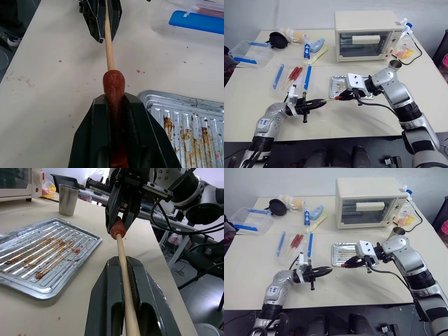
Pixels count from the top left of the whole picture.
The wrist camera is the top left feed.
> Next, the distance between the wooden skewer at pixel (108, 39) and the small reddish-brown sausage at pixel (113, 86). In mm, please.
~48 mm
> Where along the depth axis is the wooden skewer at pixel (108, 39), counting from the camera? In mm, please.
~118 mm
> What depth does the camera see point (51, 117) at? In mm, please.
~165 mm
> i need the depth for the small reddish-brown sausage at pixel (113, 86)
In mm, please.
~86 mm
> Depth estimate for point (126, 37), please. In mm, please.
~233 mm
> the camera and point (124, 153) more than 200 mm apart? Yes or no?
no
